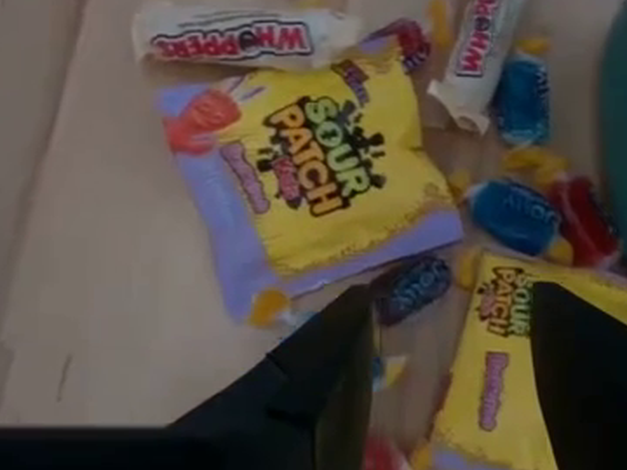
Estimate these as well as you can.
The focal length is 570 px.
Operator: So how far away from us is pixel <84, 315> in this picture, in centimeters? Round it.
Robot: Approximately 19 cm.
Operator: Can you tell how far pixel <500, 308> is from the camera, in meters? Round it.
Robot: It's roughly 0.18 m from the lens.
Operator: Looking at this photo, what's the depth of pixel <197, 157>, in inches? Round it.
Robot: About 7 in.
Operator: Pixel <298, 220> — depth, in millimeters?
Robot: I'd estimate 184 mm.
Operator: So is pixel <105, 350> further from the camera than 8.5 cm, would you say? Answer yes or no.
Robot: Yes.
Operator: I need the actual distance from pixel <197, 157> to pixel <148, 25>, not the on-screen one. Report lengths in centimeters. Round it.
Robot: Around 5 cm, point to point.
